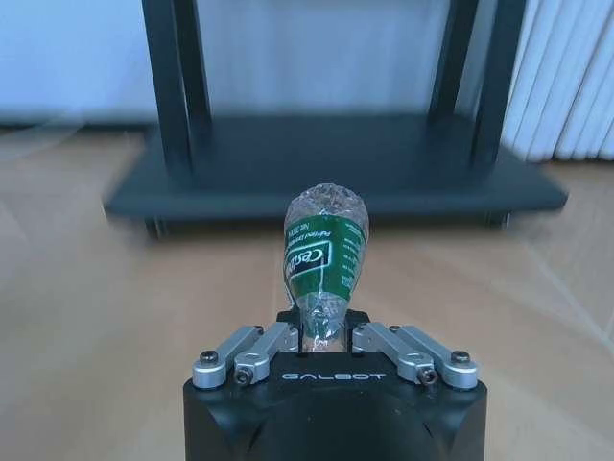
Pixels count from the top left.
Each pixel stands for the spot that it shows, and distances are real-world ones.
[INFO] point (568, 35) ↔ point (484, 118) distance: 0.275 m
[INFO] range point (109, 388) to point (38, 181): 0.581 m
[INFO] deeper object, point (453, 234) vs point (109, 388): Point (453, 234)
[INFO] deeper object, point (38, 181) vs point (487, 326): Point (38, 181)
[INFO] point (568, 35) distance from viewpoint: 0.693 m
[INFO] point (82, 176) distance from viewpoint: 0.794 m
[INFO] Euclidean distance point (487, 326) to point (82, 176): 0.807 m
